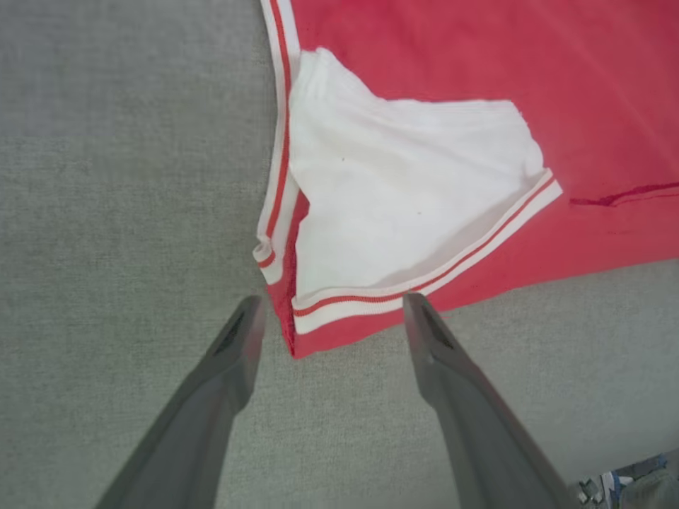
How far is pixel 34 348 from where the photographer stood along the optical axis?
149 millimetres

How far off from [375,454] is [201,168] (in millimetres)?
184

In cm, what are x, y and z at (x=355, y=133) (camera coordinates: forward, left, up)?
(16.3, -0.8, 5.8)

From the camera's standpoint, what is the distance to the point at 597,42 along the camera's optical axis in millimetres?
220

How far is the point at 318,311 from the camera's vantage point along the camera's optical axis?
16.6 centimetres

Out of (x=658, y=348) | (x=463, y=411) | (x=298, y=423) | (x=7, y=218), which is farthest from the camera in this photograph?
(x=658, y=348)

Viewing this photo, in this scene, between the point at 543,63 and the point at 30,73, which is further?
the point at 543,63

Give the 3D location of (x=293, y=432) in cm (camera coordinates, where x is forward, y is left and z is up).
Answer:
(18.7, 2.4, -9.5)

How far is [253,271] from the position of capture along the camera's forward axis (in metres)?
0.17

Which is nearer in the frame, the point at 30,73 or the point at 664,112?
the point at 30,73

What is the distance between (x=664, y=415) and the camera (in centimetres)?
28.2

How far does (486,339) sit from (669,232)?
0.518ft

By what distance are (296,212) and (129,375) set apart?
4.28 inches

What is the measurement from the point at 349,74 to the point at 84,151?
0.411 ft

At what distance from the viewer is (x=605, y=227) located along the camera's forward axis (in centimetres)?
21.7

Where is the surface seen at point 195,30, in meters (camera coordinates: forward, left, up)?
(0.161, 0.070, 0.109)

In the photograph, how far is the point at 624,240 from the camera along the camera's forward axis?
0.22 meters

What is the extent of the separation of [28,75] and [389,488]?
0.28 m

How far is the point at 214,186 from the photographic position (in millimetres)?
164

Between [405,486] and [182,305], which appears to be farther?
[405,486]

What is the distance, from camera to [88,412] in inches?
6.23

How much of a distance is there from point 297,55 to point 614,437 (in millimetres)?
350

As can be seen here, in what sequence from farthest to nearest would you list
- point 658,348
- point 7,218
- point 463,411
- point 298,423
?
point 658,348, point 298,423, point 7,218, point 463,411
